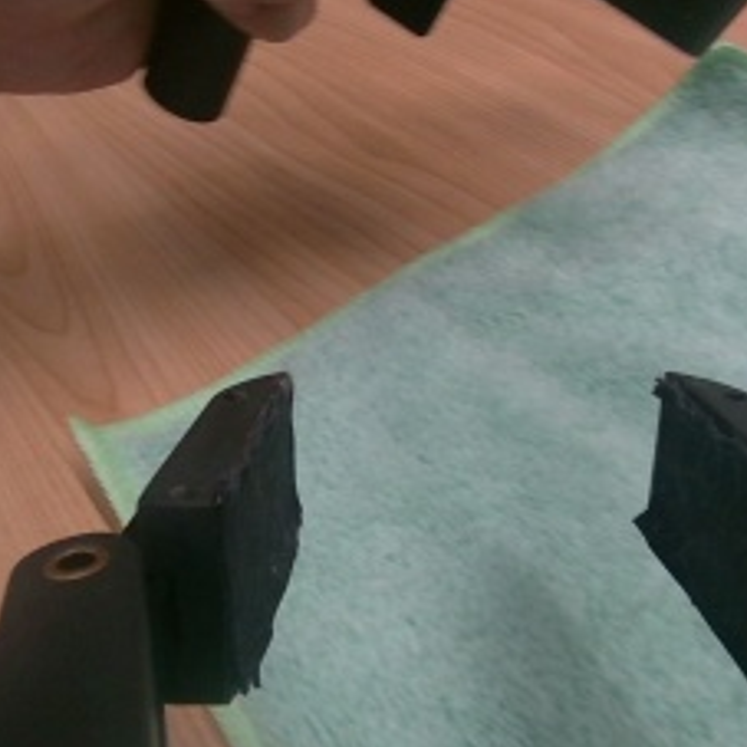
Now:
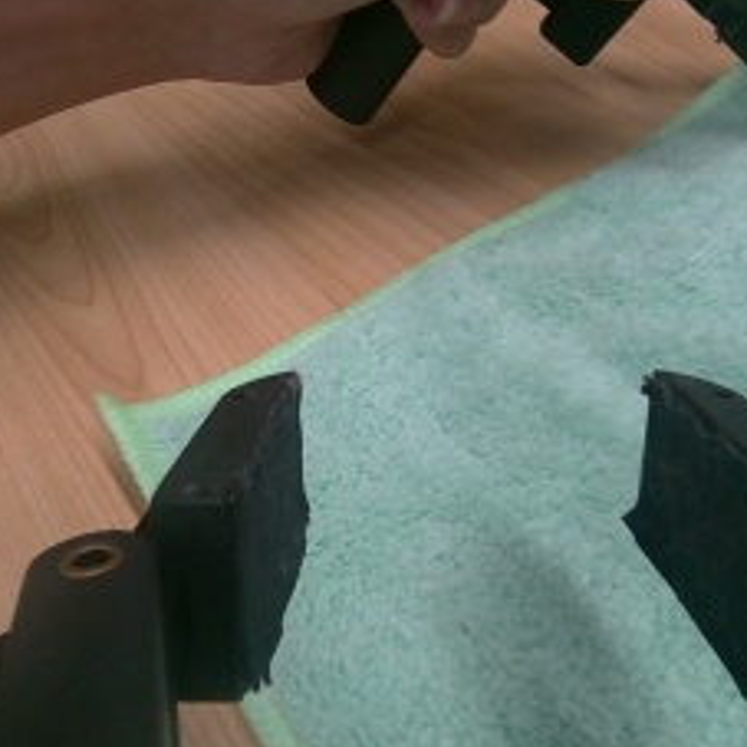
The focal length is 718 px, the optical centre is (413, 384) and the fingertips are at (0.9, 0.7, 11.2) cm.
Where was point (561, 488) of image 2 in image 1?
[502, 490]
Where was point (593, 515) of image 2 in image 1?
[531, 513]
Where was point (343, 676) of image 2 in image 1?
[299, 669]
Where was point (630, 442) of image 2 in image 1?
[566, 445]
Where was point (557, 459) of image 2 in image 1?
[499, 463]
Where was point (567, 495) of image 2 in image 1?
[508, 496]
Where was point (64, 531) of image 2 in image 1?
[44, 542]
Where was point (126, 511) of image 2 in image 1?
[99, 526]
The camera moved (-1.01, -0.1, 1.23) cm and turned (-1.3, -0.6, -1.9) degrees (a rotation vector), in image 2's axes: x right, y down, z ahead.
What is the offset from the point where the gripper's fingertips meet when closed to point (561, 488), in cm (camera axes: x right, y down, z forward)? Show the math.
Same point in image 1: (502, 490)
Lens distortion: small
Corrected for the turn = (502, 490) rotated by (1.3, 0.6, 1.9) degrees = (506, 477)
Shift in x = 506 - 561 = -55 px
Pixels from centre = 506 - 413 = 93 px
Depth = (focal length · move right - pixels from centre · move ahead) / shift = (718 · (-1.01) - 93 · 1.23) / (-55) = (-725.18 - 114.39) / (-55) = -839.57 / (-55) = 15.3 cm
Right of the camera = (x - centre x) · depth / focal length = (561 - 413) · 15.3 / 718 = 3.2 cm
Down from the camera = (y - centre y) · depth / focal length = (488 - 384) · 15.3 / 718 = 2.2 cm
From the fingertips = (right, down, depth) - fingertips = (3.2, 2.2, 15.3) - (0.9, 0.7, 11.2) = (2.3, 1.5, 4.1) cm
Between the fingers? no
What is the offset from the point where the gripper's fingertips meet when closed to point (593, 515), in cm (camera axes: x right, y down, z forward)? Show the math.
Same point in image 1: (531, 513)
Lens distortion: small
Corrected for the turn = (531, 513) rotated by (1.3, 0.6, 1.9) degrees = (534, 500)
Shift in x = 534 - 593 = -59 px
Pixels from centre = 534 - 413 = 121 px
Depth = (focal length · move right - pixels from centre · move ahead) / shift = (718 · (-1.01) - 121 · 1.23) / (-59) = (-725.18 - 148.83) / (-59) = -874.01 / (-59) = 14.8 cm
Right of the camera = (x - centre x) · depth / focal length = (593 - 413) · 14.8 / 718 = 3.7 cm
Down from the camera = (y - centre y) · depth / focal length = (515 - 384) · 14.8 / 718 = 2.7 cm
From the fingertips = (right, down, depth) - fingertips = (3.7, 2.7, 14.8) - (0.9, 0.7, 11.2) = (2.8, 2.0, 3.6) cm
Between the fingers? no
